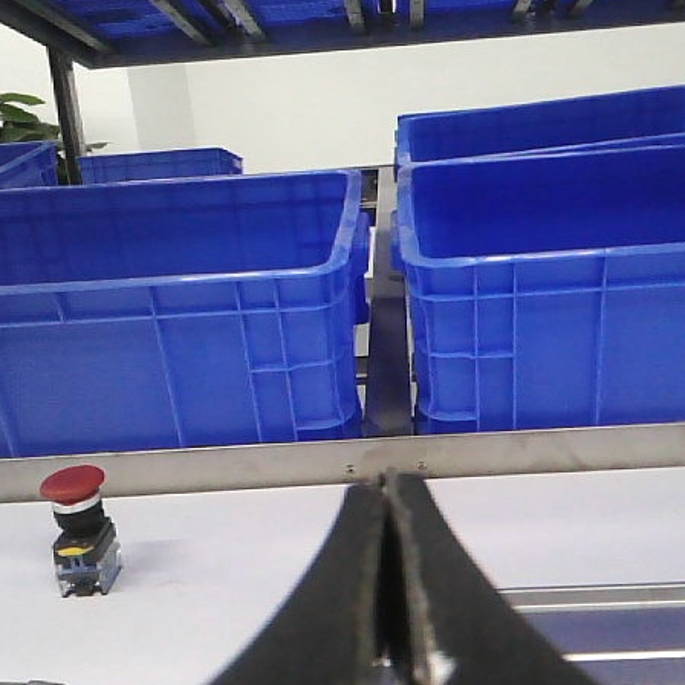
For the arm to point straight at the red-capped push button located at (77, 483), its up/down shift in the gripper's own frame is 18.5 cm down.
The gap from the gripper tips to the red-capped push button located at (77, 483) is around 40.7 cm.
